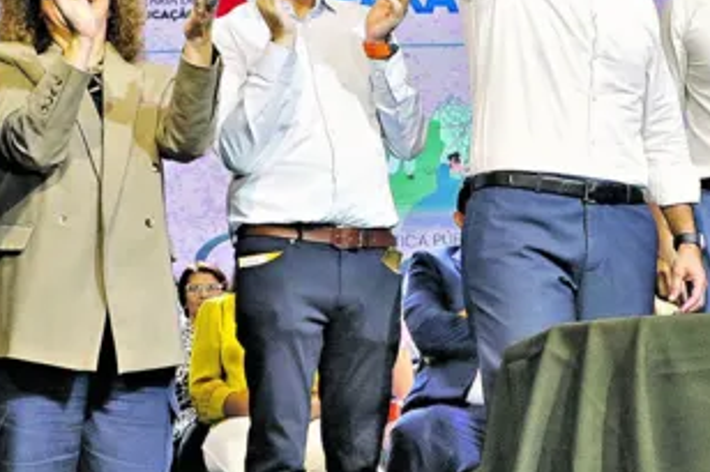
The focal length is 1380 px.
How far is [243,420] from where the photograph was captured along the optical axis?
173 inches

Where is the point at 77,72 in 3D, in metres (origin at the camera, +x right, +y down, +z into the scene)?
(-0.51, -0.30, 2.56)

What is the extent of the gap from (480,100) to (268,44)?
431 millimetres

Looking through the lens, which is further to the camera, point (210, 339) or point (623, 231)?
point (210, 339)

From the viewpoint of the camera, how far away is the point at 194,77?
263cm

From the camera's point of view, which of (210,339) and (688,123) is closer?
(688,123)

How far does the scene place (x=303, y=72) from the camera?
278 centimetres

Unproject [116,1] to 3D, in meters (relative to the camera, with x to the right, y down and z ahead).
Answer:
(-0.48, -0.48, 2.81)

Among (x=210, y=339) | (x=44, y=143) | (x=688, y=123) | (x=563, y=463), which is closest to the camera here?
(x=563, y=463)

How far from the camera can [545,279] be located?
254 cm

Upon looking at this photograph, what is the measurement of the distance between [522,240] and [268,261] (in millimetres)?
515

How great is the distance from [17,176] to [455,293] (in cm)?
169

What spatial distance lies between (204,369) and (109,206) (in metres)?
2.05

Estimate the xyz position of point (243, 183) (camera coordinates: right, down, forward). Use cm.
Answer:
(-22, -11, 282)

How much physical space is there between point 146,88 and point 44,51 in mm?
218

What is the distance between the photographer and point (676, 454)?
1637mm

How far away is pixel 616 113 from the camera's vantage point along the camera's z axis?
8.83ft

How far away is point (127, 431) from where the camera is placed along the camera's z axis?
103 inches

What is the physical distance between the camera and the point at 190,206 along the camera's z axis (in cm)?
715

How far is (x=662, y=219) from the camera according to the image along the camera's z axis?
2.86 metres

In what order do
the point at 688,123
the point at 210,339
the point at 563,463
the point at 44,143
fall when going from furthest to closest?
the point at 210,339 → the point at 688,123 → the point at 44,143 → the point at 563,463

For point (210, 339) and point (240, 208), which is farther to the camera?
point (210, 339)

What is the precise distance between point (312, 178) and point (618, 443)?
1.27 m
